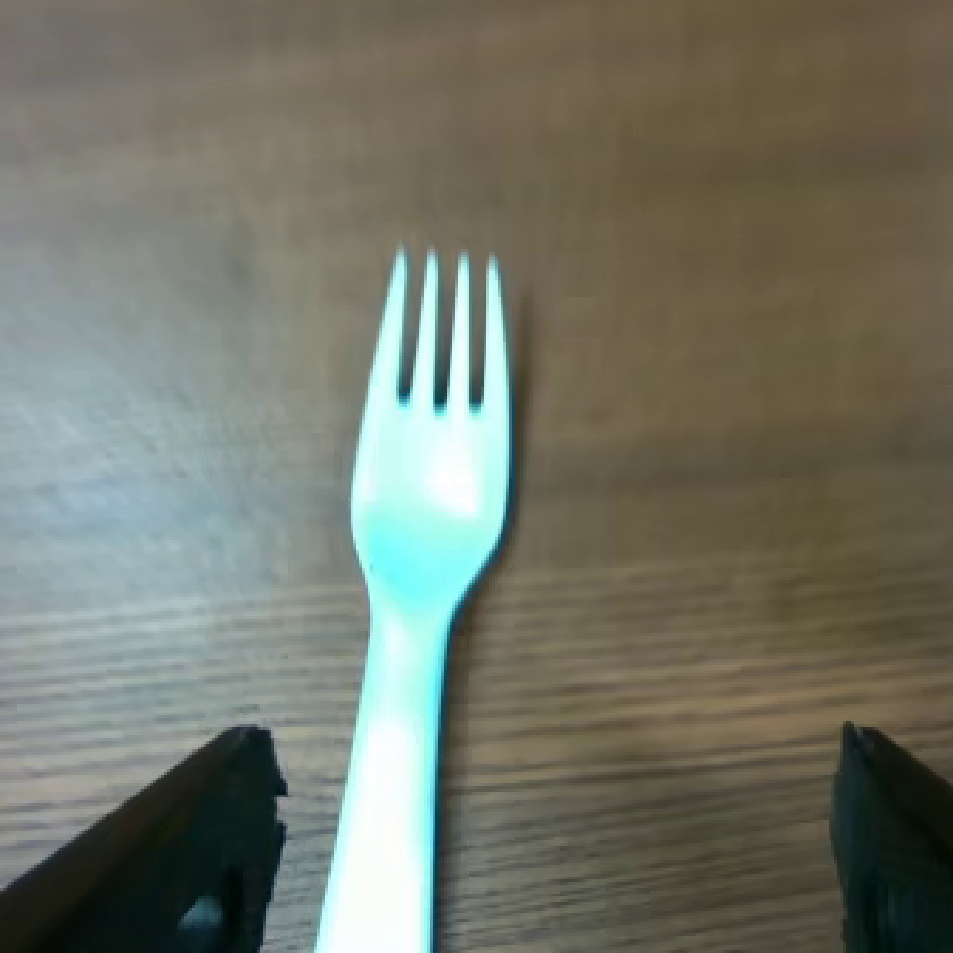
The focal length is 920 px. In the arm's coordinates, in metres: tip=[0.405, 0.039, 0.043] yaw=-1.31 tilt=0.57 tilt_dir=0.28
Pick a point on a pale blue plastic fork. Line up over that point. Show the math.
Pale blue plastic fork: pixel (425, 547)
Where the gripper would land: (558, 690)
Offset right in the image ≈ -0.022 m
Offset up in the image ≈ 0.023 m
Image right, in the arm's axes = (cos(yaw), sin(yaw)) = (cos(-1.31), sin(-1.31)) = (0.258, -0.966)
Image up, in the arm's axes = (-sin(yaw), cos(yaw)) = (0.966, 0.258)
Move = offset right × image right + offset up × image up = -0.022 × (0.258, -0.966) + 0.023 × (0.966, 0.258) = (0.017, 0.027) m
Target = tip + move = (0.405, 0.039) + (0.017, 0.027) = (0.422, 0.066) m
Length of the move = √(0.017² + 0.027²) = 0.032 m
Lined up before moving (within 0.02 m)? 0.032 ≥ 0.02, so no
